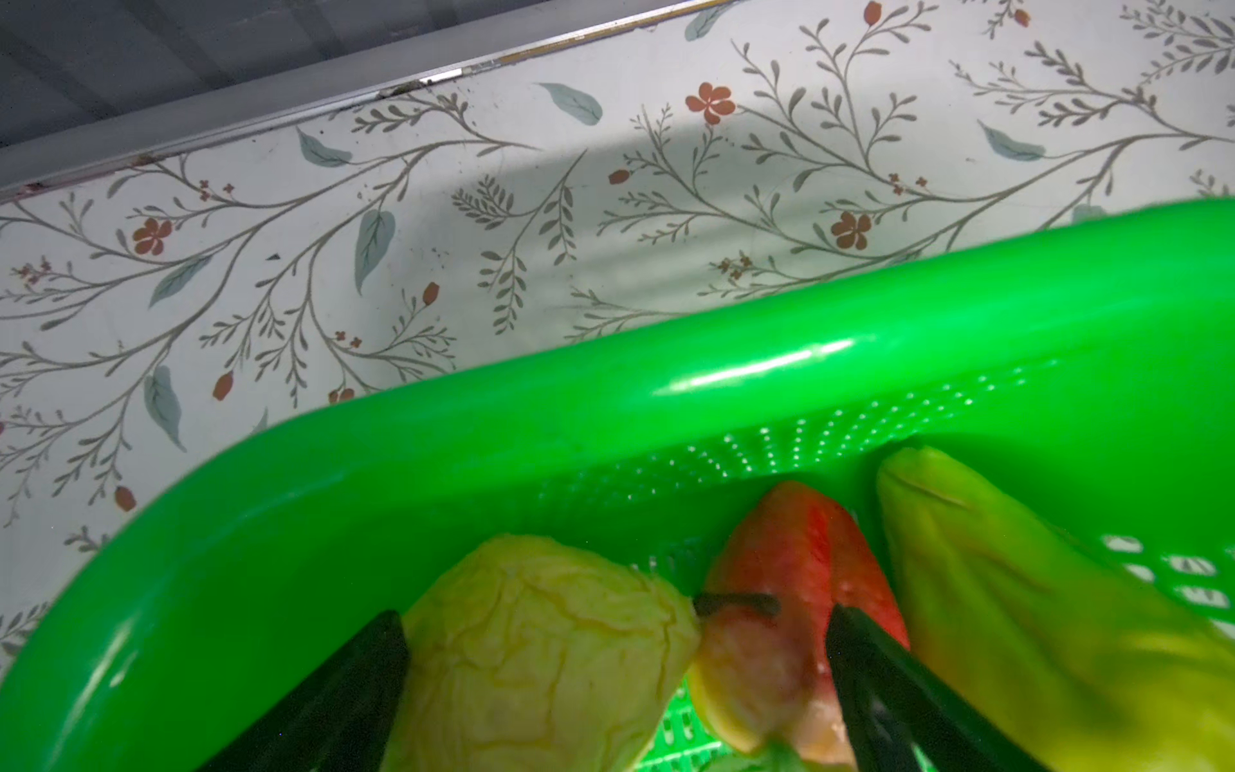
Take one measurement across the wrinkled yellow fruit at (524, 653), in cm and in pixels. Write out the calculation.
Real size ~ 6.0 cm
Edge pixels: (411, 653), (693, 653)
Apparent size = 693 - 411 = 282 px
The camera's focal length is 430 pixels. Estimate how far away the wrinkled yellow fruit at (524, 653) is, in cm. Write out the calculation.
Depth = focal length * real size / apparent size = 430 * 6.0 / 282 = 9.1 cm
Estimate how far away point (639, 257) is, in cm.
17.1
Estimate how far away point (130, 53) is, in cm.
18.9
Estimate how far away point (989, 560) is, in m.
0.110
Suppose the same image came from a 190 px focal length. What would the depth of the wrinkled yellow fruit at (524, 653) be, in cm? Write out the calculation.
Depth = focal length * real size / apparent size = 190 * 6.0 / 282 = 4.0 cm
